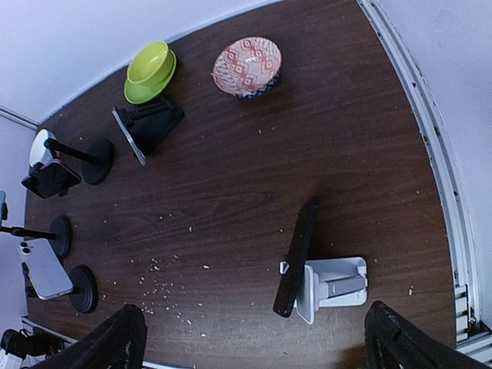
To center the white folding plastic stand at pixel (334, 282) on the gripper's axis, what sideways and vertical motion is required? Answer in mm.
95 millimeters right / 129 millimeters down
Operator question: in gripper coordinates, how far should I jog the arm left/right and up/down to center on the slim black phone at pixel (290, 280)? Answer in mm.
45 millimeters right / 127 millimeters down
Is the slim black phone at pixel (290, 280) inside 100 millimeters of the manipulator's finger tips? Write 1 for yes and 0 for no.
0
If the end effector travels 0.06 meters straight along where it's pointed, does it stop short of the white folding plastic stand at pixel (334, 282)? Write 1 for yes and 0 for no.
1
